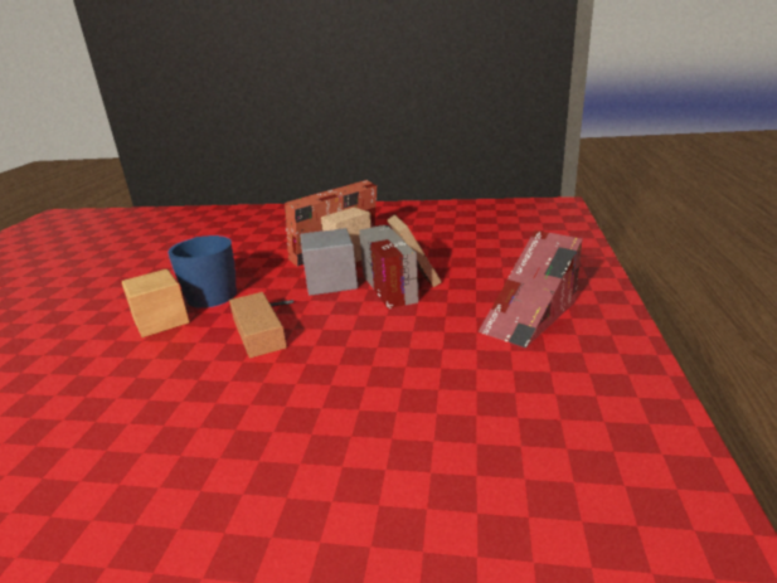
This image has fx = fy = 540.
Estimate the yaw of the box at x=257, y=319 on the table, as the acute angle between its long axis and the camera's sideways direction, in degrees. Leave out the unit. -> 65
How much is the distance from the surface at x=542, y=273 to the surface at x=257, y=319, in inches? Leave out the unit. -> 11.1
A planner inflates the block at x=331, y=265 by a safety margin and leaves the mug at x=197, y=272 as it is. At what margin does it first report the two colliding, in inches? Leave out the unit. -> 3.1
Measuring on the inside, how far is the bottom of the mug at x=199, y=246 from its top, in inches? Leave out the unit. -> 2.3
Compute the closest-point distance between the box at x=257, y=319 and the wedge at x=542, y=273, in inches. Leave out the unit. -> 7.4
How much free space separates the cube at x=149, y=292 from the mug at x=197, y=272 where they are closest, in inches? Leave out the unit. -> 0.2
